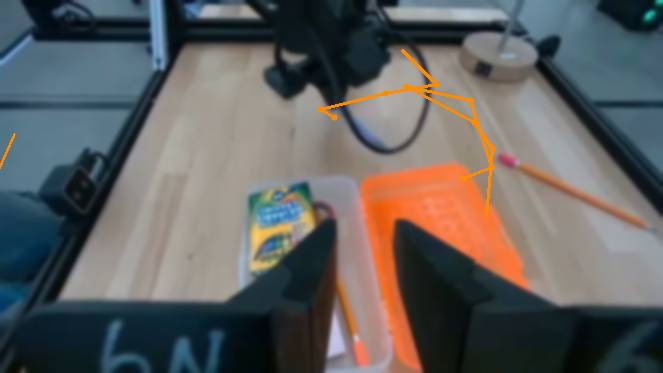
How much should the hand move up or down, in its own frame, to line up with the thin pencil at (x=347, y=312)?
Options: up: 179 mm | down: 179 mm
down: 179 mm

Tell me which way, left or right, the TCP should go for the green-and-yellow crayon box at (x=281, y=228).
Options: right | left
left

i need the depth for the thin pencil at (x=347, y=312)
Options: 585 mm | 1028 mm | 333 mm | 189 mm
333 mm

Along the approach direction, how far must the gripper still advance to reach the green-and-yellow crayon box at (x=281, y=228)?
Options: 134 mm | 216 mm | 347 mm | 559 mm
216 mm

